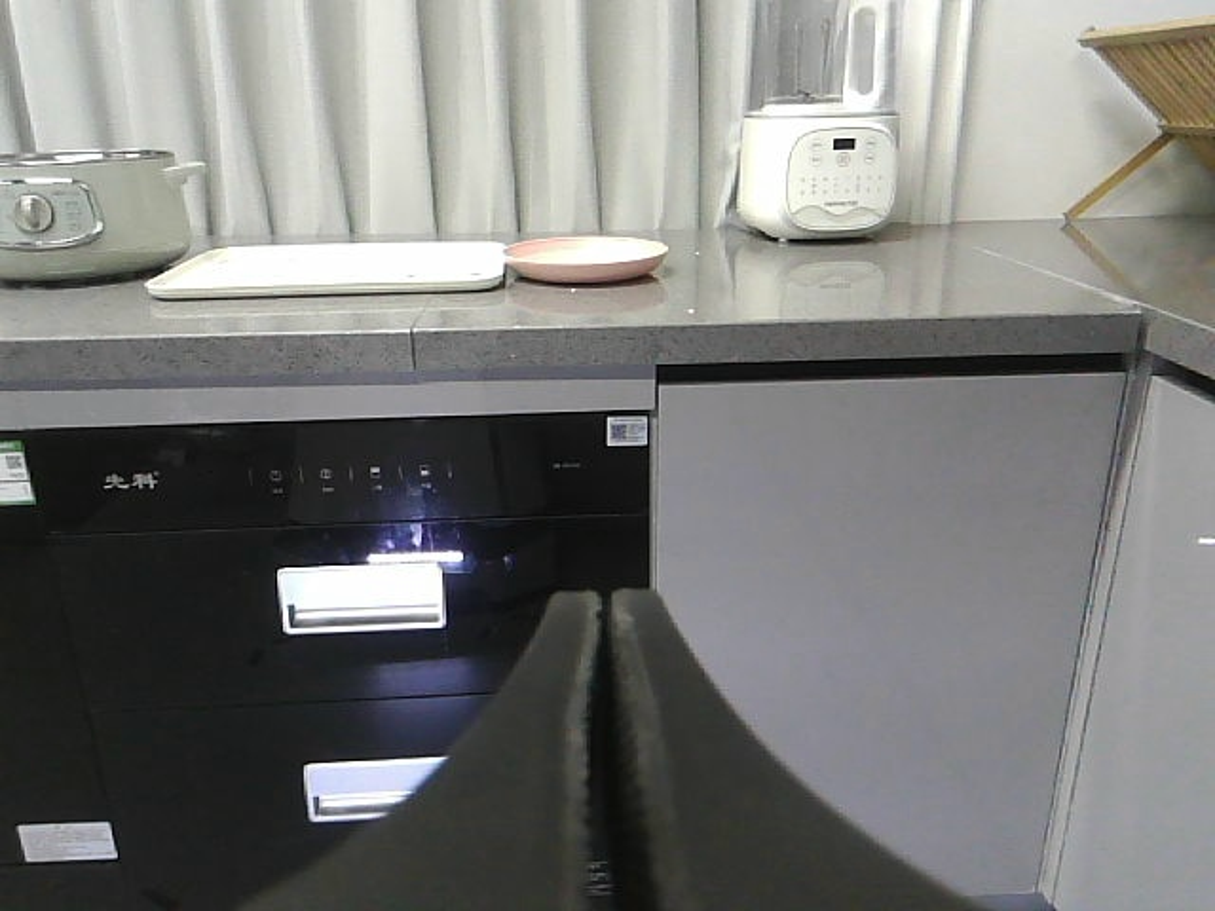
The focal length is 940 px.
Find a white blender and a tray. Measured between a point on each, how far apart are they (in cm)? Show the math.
White blender: at (821, 141), depth ≈ 124.6 cm
Tray: at (420, 257), depth ≈ 120.7 cm
Offset across the image ≈ 54.4 cm
Depth offset = 124.6 − 120.7 = 3.9 cm
Total distance = √(offset across the image² + depth offset²) = √(54.4² + 3.9²) = 54.5 cm
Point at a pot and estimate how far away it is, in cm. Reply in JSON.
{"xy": [99, 213], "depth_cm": 105.0}
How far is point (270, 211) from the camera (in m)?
1.468
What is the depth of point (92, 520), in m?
0.927
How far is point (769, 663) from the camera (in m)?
1.020
